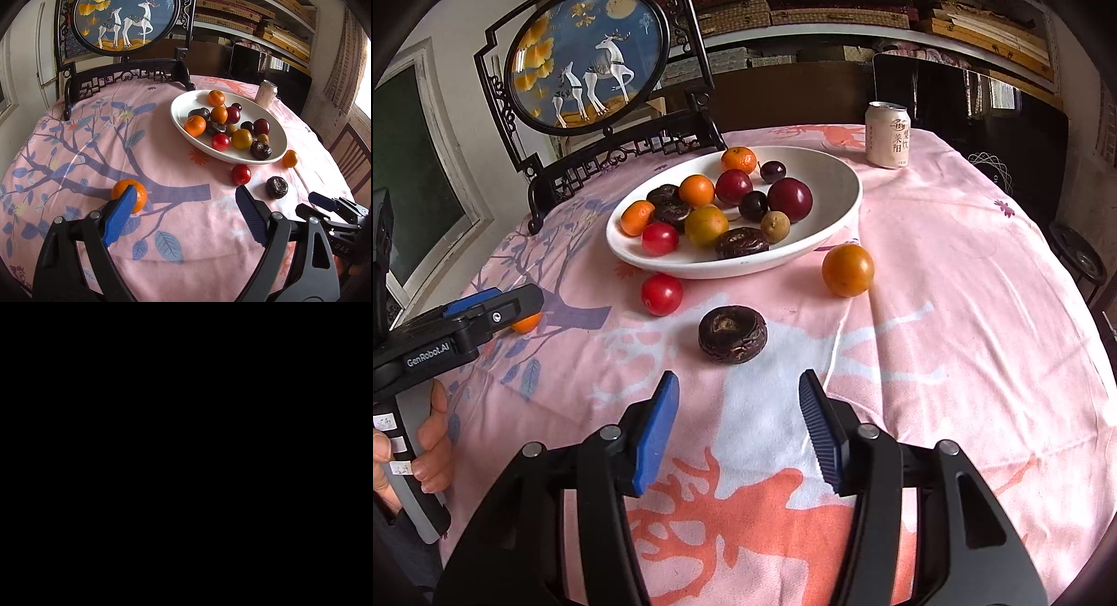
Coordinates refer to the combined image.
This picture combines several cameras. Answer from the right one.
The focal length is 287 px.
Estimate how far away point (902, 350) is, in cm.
15.3
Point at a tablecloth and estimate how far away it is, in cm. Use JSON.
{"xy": [954, 303], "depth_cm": 16.4}
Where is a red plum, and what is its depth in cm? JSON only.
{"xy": [661, 294], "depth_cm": 19.8}
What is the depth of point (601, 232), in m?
0.313
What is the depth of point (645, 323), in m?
0.207
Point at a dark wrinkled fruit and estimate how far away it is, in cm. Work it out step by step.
Pixel: (732, 334)
Edge pixels: (697, 334), (767, 334)
Apparent size = 767 - 697 = 70 px
Physical size ~ 4.1 cm
Distance = focal length * physical size / apparent size = 287 * 4.1 / 70 = 16.8 cm
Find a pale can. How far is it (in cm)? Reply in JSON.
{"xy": [888, 136], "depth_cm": 29.1}
